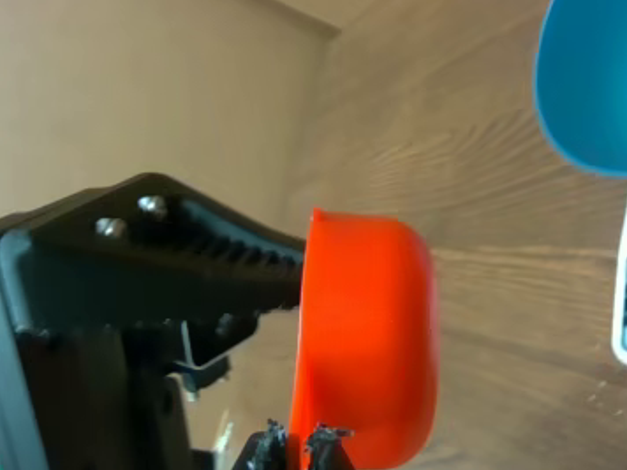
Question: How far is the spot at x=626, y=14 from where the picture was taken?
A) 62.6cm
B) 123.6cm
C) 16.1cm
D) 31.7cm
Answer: D

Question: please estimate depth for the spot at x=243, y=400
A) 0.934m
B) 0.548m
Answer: A

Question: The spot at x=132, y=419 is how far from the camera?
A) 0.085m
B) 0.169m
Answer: B

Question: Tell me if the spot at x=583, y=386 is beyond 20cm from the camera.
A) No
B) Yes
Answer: B

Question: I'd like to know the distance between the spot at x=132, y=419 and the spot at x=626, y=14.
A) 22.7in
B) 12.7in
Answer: B

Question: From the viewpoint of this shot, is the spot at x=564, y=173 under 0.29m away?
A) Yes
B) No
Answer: B

